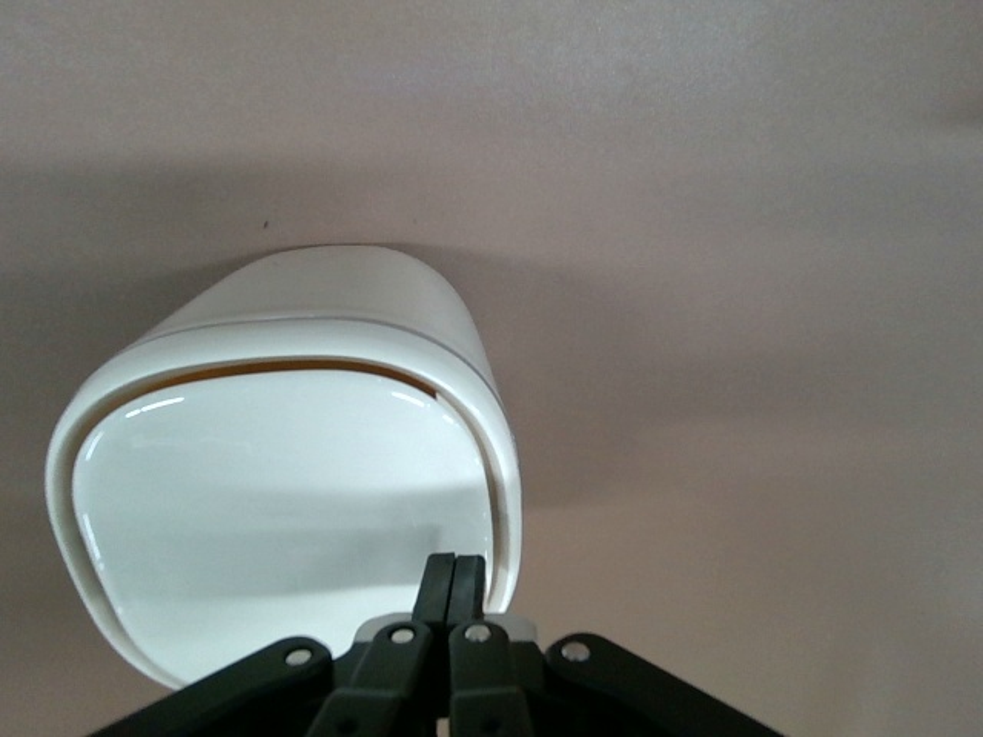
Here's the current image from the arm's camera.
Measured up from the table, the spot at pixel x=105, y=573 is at 5.0 in.
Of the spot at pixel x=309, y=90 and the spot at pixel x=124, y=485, the spot at pixel x=124, y=485 is higher.
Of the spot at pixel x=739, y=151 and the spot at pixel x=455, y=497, the spot at pixel x=455, y=497 is higher.
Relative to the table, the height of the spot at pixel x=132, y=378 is 4.9 in.
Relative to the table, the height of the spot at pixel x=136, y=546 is 5.0 in.
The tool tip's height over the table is 5.8 in.
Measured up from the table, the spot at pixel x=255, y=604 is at 5.1 in.
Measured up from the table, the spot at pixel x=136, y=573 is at 5.0 in.
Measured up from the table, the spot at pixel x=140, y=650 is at 5.0 in.
